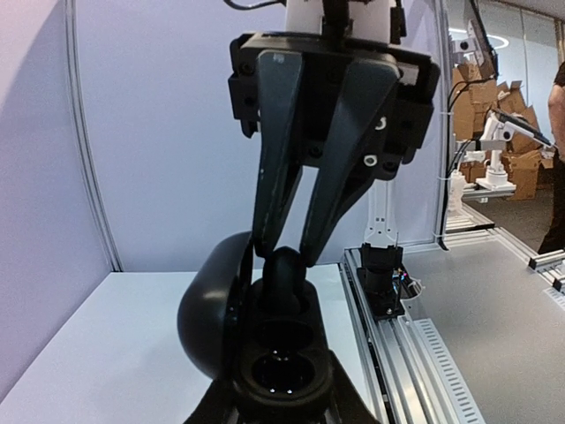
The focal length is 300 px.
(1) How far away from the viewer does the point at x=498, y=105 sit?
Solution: 311.7 cm.
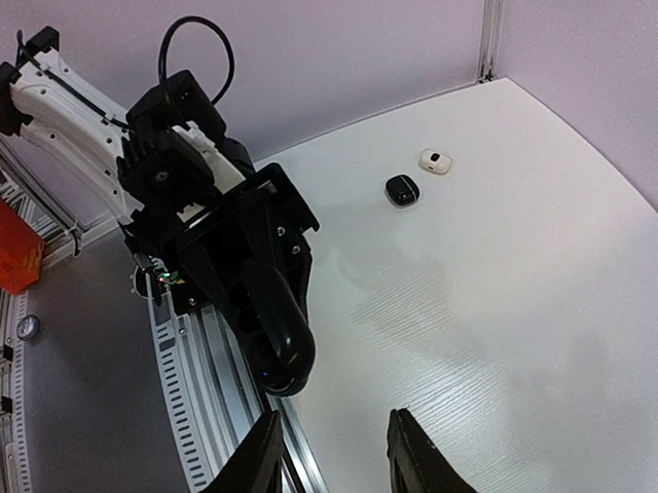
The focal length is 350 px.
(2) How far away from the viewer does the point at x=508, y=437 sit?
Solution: 33.1 cm.
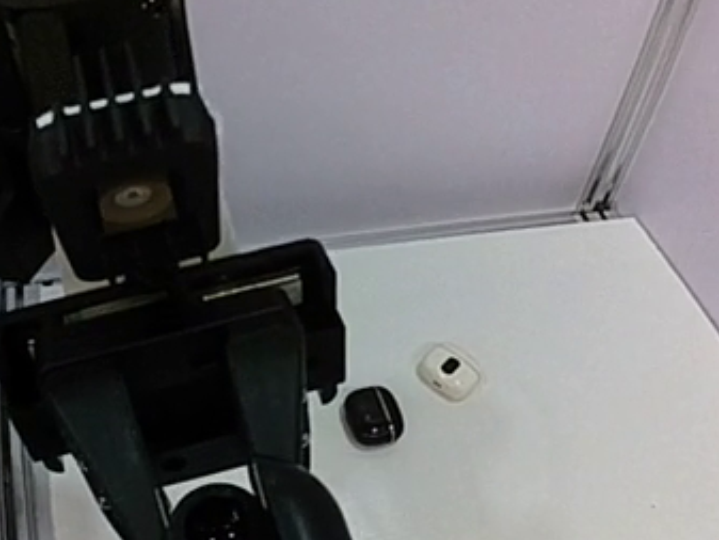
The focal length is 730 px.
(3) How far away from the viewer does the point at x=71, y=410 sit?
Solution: 16.9 cm.
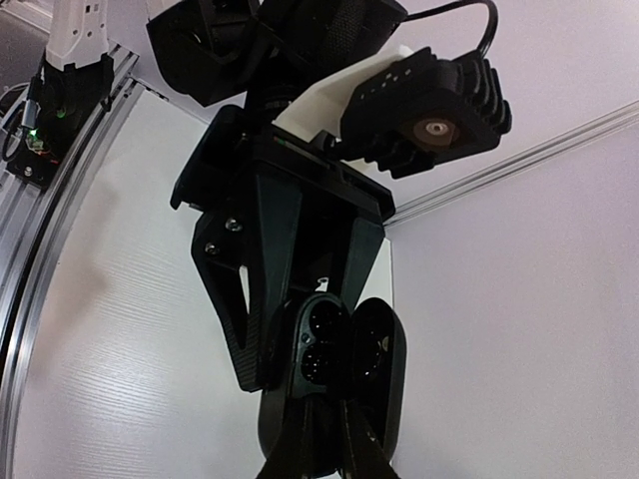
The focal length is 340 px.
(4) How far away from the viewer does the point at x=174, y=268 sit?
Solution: 45.5 cm.
